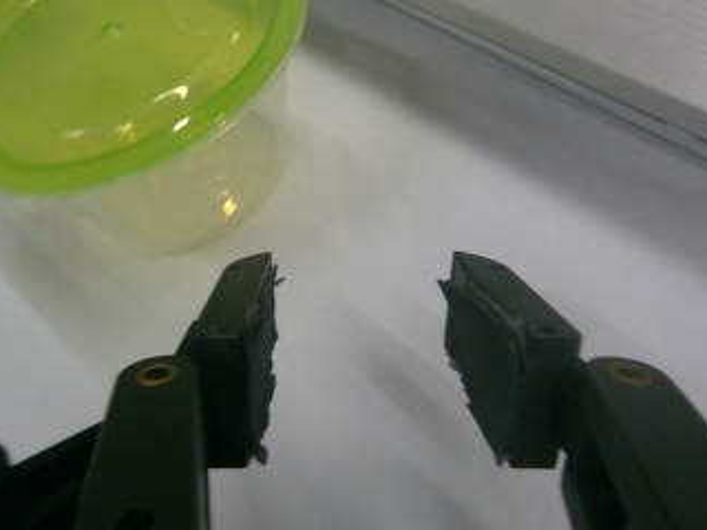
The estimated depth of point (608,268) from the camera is 15.1 centimeters.
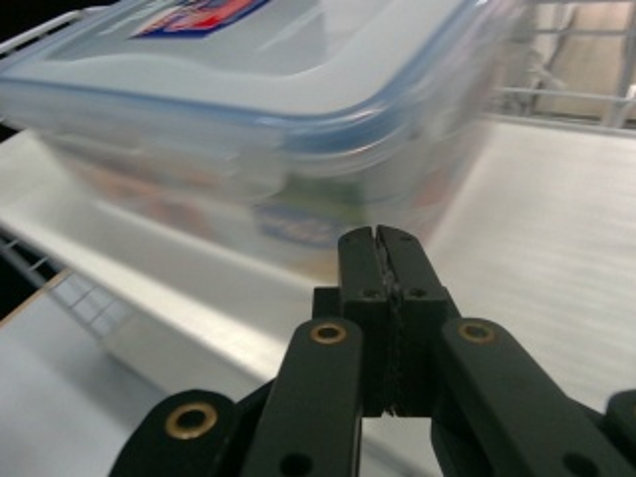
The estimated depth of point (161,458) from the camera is 4.9 centimeters.
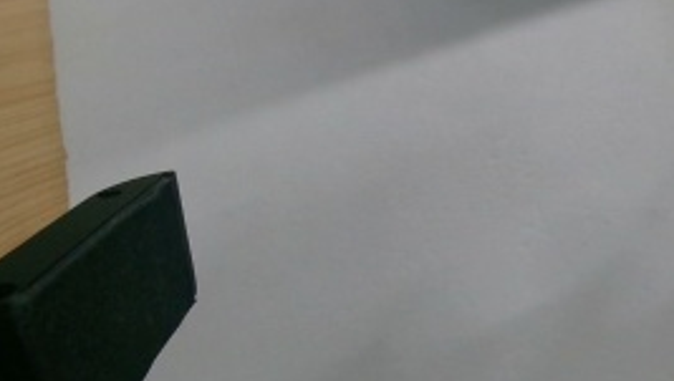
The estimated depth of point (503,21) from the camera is 20.8 centimeters.
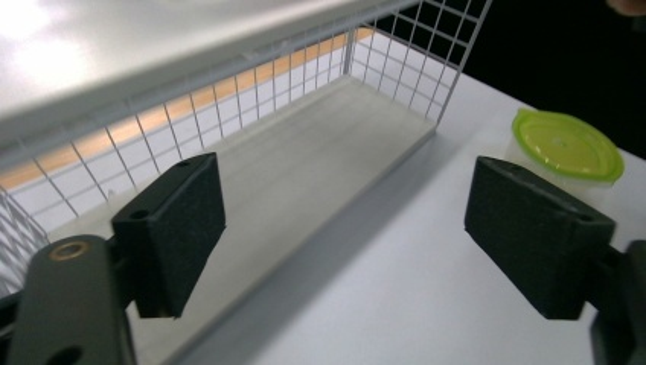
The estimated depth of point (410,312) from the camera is 26.6 centimeters.
